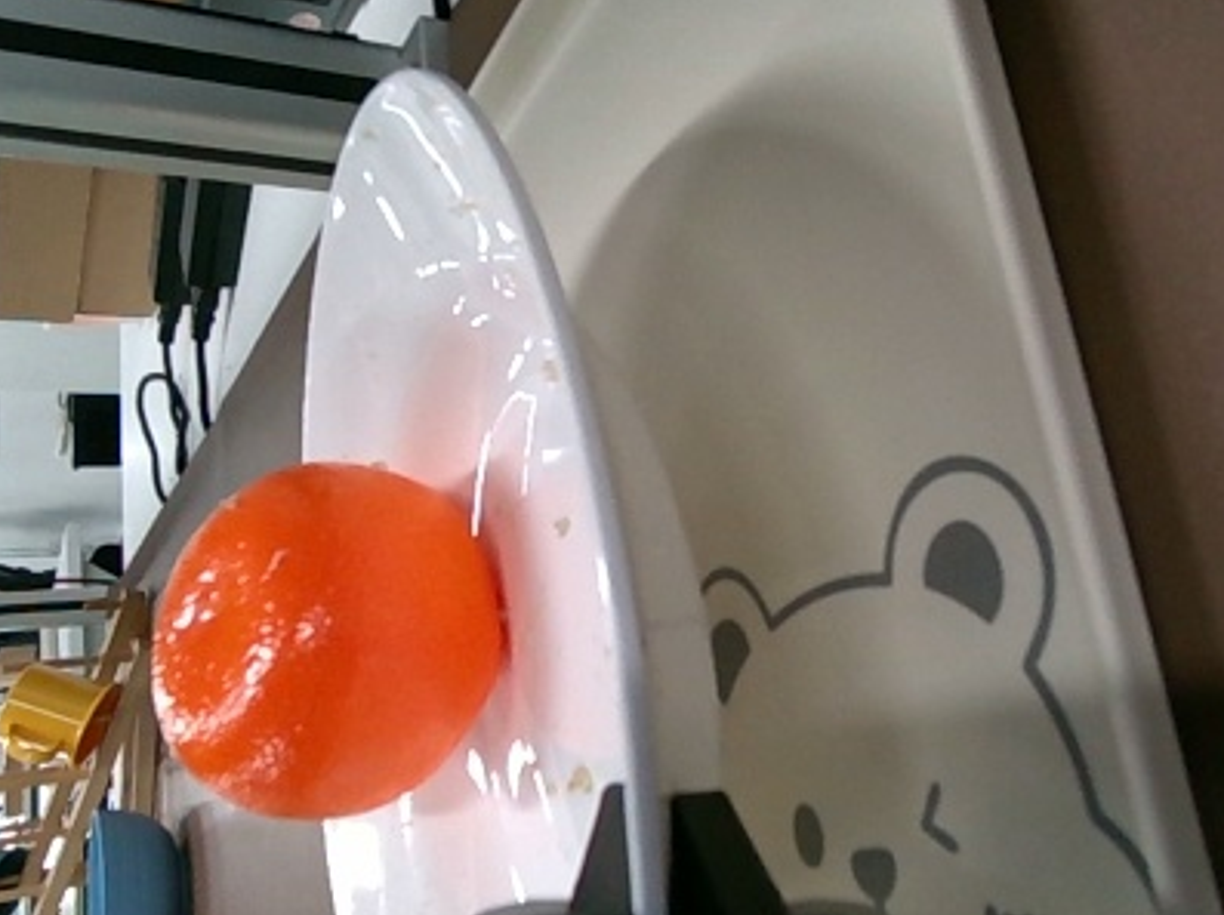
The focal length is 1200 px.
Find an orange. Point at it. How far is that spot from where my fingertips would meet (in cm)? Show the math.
Where the fingertips would meet: at (688, 861), depth ~ 16.4 cm
Orange: at (331, 642), depth ~ 23.1 cm
Forward = object depth - fingertip depth = 23.1 - 16.4 = 6.7 cm
Right of the fingertips ~ -7.4 cm
Down from the fingertips ~ -1.8 cm
Distance = sqrt(forward**2 + right**2 + down**2) = sqrt(6.7**2 + (-7.4)**2 + (-1.8)**2) = 10.1 cm
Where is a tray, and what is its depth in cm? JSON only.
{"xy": [824, 143], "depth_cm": 20.9}
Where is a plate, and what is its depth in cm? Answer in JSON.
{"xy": [436, 300], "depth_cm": 24.9}
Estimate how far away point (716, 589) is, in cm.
23.5
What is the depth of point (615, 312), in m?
0.28
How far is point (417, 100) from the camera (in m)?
0.21
